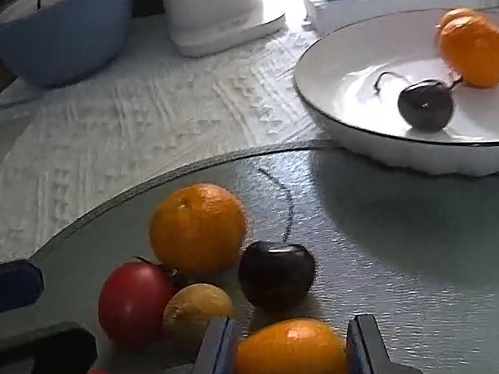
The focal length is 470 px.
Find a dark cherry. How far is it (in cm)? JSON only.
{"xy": [278, 275], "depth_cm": 15.9}
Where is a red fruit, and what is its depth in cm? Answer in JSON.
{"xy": [134, 303], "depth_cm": 15.6}
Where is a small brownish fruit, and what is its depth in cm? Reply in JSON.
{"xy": [196, 309], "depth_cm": 15.2}
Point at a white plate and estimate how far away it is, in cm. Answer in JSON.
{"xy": [350, 74], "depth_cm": 27.9}
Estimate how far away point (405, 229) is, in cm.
18.9
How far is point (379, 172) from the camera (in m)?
0.218
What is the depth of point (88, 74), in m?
0.388
